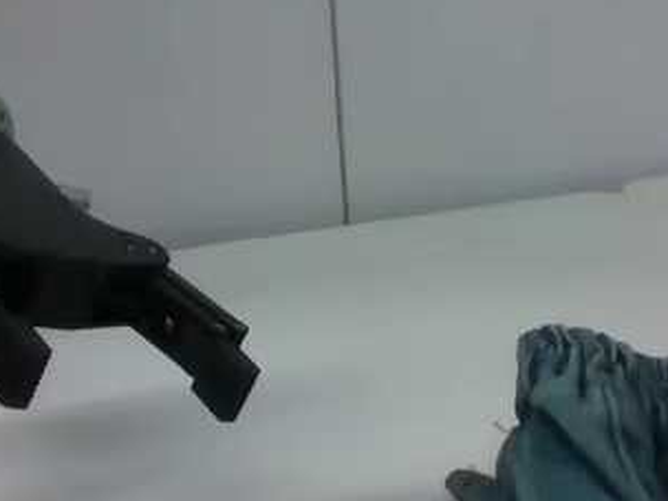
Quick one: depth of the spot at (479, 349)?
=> 65.4 cm.
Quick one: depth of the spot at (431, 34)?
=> 91.1 cm.
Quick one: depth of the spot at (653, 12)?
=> 96.3 cm.
